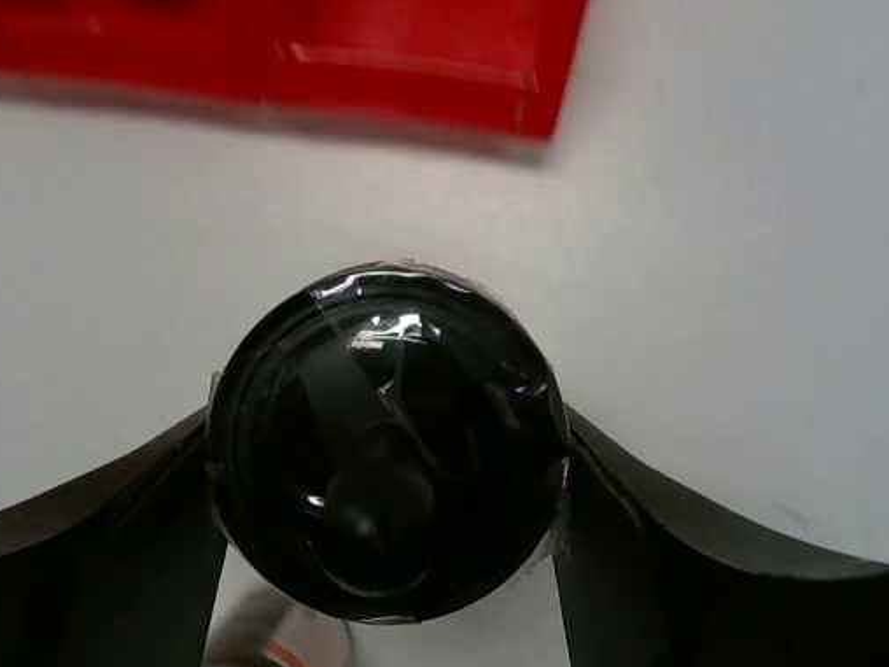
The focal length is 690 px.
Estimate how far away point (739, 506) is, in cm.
29.0
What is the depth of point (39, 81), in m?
0.307
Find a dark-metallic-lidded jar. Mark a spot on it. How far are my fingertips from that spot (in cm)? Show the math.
Where the fingertips would meet: pixel (393, 418), depth ~ 14.9 cm
Dark-metallic-lidded jar: pixel (389, 435), depth ~ 10.7 cm
Forward = object depth - fingertip depth = 10.7 - 14.9 = -4.2 cm
Right of the fingertips ~ 0.1 cm
Down from the fingertips ~ -0.2 cm
Straight-line distance = sqrt(forward**2 + right**2 + down**2) = sqrt((-4.2)**2 + 0.1**2 + (-0.2)**2) = 4.2 cm
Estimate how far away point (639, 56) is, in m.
0.284
